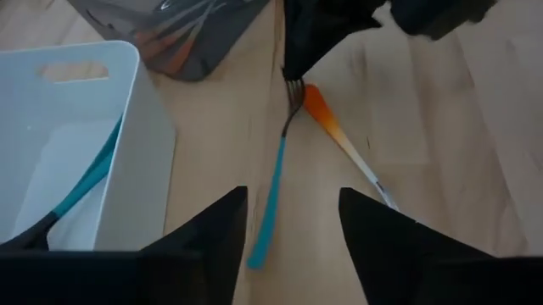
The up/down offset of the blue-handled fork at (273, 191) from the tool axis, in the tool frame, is 44mm down.
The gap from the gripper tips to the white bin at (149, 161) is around 120mm.
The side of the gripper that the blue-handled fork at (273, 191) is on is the left.
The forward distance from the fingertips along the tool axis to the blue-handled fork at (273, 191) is 95mm.
